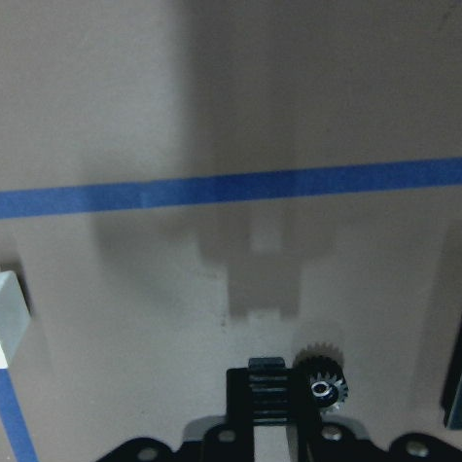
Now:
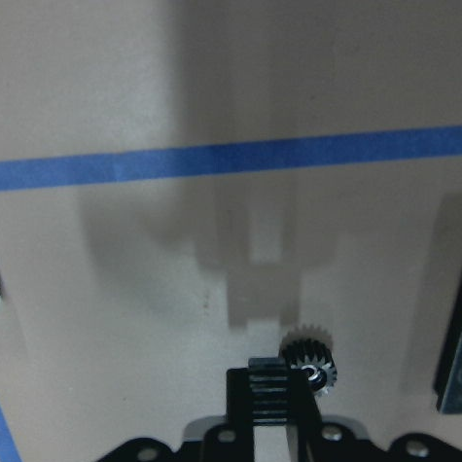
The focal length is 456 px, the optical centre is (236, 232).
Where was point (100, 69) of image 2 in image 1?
[130, 105]
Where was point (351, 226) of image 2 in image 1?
[363, 249]
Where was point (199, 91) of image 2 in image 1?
[222, 125]
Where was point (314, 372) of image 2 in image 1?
[326, 388]
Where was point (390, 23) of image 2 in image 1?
[400, 64]
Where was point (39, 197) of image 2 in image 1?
[69, 222]
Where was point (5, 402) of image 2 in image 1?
[29, 414]
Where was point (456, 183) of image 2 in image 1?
out of view
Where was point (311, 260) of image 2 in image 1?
[324, 281]
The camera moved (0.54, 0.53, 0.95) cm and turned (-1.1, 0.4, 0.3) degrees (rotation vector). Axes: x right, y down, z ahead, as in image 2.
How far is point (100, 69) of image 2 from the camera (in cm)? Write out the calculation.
Match in image 1: (130, 105)
Lens distortion: small
Corrected for the turn = (130, 105) rotated by (1.1, -0.4, -0.3) degrees = (125, 96)
Parallax in y = 96 - 69 = 27 px
Pixels from centre = 96 - 232 = -136 px
Depth = (focal length · move down - pixels from centre · move ahead) / parallax = (456 · 0.53 - (-136) · 0.95) / 27 = (241.68 - (-129.2)) / 27 = 370.88 / 27 = 13.7 cm
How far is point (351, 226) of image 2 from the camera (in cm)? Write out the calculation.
Match in image 1: (363, 249)
Lens distortion: small
Corrected for the turn = (363, 249) rotated by (1.1, -0.4, -0.3) degrees = (360, 240)
Parallax in y = 240 - 226 = 14 px
Pixels from centre = 240 - 232 = 8 px
Depth = (focal length · move down - pixels from centre · move ahead) / parallax = (456 · 0.53 - 8 · 0.95) / 14 = (241.68 - 7.6) / 14 = 234.08 / 14 = 16.7 cm
